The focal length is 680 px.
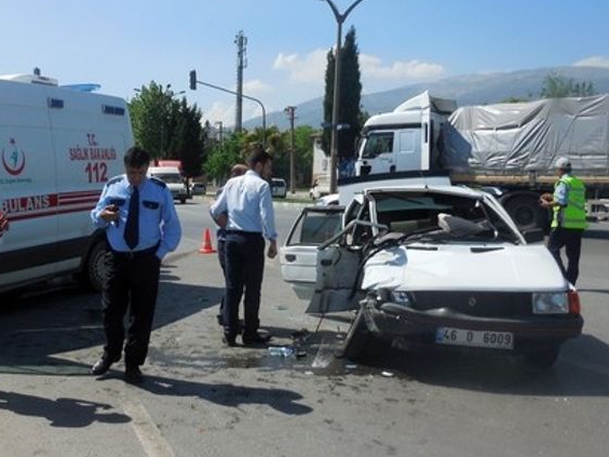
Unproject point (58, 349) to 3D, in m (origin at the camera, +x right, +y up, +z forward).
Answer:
(-2.27, -1.12, 6.13)

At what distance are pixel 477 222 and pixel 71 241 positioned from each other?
15.4 ft

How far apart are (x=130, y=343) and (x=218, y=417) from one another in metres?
1.11

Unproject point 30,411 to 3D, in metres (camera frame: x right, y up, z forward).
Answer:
(-1.86, -1.24, 4.49)

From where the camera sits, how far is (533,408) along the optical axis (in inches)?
192

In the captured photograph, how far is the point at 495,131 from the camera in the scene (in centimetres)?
1916

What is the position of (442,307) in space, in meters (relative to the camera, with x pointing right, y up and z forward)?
(1.03, -0.59, 5.24)

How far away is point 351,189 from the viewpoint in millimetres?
16343

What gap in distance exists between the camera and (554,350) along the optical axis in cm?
558

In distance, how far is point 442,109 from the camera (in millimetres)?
19953

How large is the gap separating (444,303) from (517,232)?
1.63 metres

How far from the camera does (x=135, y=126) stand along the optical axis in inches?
2198

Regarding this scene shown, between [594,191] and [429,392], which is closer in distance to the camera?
[429,392]

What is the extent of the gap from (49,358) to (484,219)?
4290 millimetres

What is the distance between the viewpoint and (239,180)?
6.51 meters

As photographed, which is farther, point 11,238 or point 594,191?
point 594,191

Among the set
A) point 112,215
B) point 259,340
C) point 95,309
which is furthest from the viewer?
point 95,309

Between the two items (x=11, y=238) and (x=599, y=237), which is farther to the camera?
(x=599, y=237)

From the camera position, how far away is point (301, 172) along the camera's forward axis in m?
75.0

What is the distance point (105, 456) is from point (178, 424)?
64cm

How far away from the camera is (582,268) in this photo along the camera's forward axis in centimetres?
1229

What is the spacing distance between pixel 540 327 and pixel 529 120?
48.8 feet

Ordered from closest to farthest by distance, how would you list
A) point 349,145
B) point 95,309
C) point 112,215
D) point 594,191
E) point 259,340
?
point 112,215 < point 259,340 < point 95,309 < point 594,191 < point 349,145
